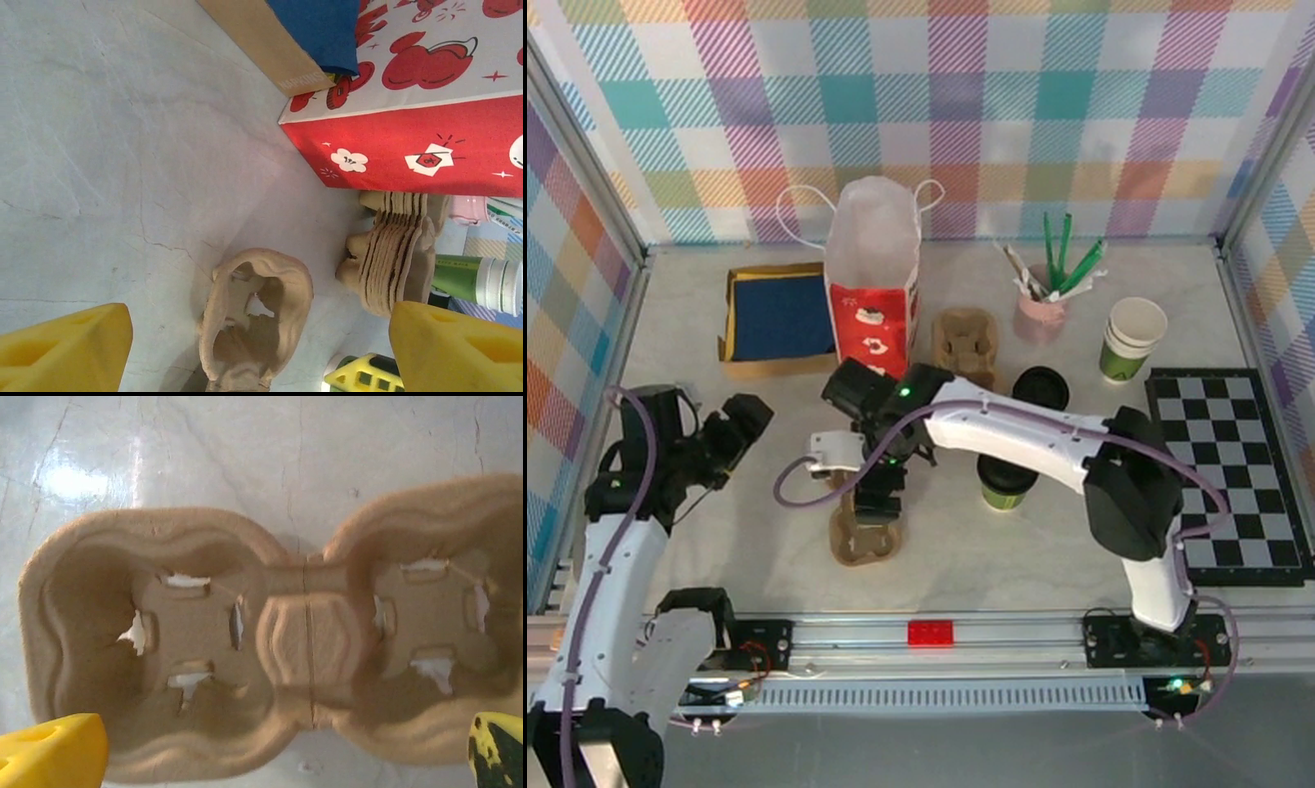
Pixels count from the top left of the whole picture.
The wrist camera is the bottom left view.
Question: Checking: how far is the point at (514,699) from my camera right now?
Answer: about 0.155 meters

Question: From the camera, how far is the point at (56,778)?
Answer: about 0.078 meters

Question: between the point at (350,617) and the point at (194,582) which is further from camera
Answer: the point at (194,582)

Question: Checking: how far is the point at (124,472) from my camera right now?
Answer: about 0.192 meters

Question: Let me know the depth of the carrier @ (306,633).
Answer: about 0.150 meters

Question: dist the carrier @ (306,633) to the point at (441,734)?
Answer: about 0.063 meters

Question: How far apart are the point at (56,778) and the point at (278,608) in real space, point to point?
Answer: about 0.092 meters

